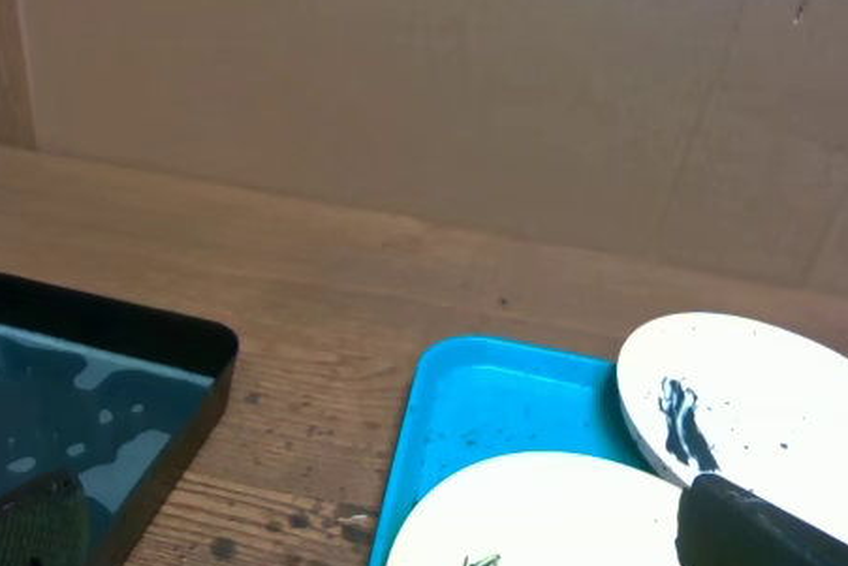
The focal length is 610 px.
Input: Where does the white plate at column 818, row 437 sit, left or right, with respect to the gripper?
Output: right
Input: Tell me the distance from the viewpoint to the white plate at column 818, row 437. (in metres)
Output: 0.362
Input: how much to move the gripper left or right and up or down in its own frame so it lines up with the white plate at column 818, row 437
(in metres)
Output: 0.261 right, then 0.168 down
